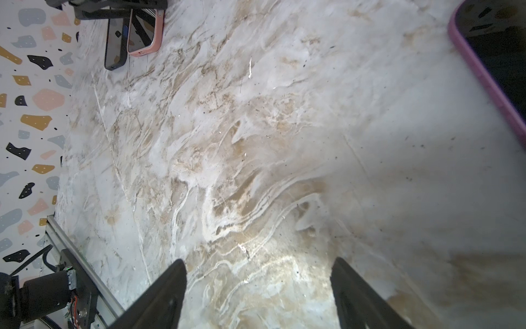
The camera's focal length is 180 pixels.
1. If a curtain were drawn across the photo starting from the right edge, would the pink-edged phone at pixel (x=146, y=19) be hidden before the centre is?
(1) yes
(2) no
2
2. Suppose a hand presses on the camera-view right side of the pink-edged phone at pixel (x=146, y=19) and shoves it sideways; will the pink-edged phone at pixel (x=146, y=19) go toward the gripper or away from the gripper?
(1) away from the gripper
(2) toward the gripper
1
3. If I push the phone case at pixel (x=475, y=61) from its right side, will it move toward the centre or away from the centre of the photo?
(1) toward the centre
(2) away from the centre
1
